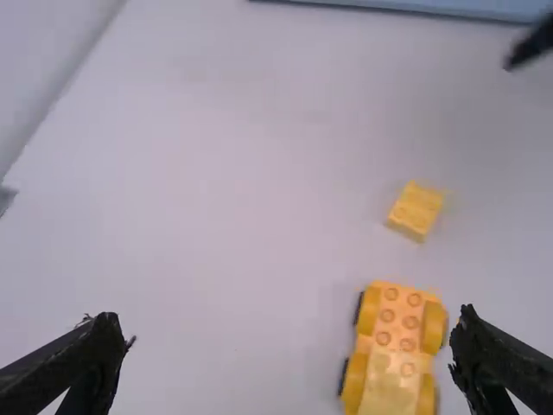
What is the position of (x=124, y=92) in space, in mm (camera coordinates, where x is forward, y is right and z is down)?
(412, -196, -146)

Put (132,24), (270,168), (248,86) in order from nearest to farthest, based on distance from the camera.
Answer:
(270,168) → (248,86) → (132,24)

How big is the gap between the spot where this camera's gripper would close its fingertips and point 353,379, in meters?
0.148

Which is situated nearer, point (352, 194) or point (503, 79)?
point (352, 194)

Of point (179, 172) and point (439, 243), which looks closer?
point (439, 243)

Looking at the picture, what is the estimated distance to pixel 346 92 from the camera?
0.358m

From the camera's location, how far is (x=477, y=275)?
26.1 centimetres

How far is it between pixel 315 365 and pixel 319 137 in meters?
0.209

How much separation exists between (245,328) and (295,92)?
9.77 inches

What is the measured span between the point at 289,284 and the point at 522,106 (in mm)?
276

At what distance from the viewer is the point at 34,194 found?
0.366 meters

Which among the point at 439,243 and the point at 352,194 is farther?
the point at 352,194

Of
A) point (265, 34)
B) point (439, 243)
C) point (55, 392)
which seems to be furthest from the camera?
point (265, 34)

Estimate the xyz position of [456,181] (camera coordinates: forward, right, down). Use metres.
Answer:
(0.297, 0.153, -0.026)

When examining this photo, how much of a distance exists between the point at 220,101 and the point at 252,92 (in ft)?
0.122

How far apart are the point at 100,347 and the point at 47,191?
0.357 metres

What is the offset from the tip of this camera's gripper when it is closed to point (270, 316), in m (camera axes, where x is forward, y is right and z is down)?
(0.178, -0.012, 0.051)

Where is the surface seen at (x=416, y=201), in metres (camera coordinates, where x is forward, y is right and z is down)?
(0.271, 0.106, -0.008)

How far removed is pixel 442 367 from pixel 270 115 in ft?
0.909

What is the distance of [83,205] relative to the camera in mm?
349

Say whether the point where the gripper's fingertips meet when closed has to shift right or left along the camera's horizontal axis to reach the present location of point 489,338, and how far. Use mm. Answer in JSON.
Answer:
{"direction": "right", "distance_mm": 48}

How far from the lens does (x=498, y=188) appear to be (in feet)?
0.944

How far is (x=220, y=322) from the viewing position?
0.277 meters

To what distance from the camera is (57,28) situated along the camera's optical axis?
0.437 metres

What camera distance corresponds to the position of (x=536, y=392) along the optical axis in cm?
6.5

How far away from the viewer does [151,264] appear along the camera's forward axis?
0.308 meters

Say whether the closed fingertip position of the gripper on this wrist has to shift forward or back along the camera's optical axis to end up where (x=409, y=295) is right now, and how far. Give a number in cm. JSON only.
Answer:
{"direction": "forward", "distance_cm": 14.3}
